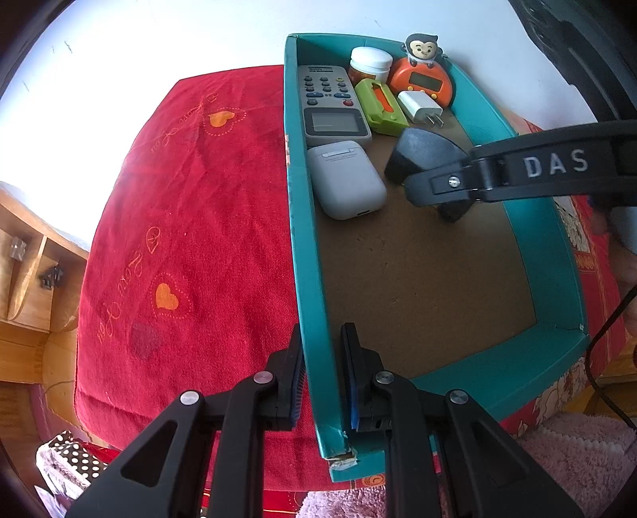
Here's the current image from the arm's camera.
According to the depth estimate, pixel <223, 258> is 14.6 centimeters from the camera.
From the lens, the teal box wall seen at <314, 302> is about 9.3 centimeters away.
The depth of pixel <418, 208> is 16.5 centimeters.
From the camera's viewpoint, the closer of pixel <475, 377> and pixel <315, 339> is pixel <315, 339>.
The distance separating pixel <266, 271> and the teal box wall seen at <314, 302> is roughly 6.2 centimeters.
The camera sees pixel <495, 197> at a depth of 7.7 centimeters.
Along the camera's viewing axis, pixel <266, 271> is 14.5 centimeters out.
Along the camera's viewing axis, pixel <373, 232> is 15.7 centimeters out.
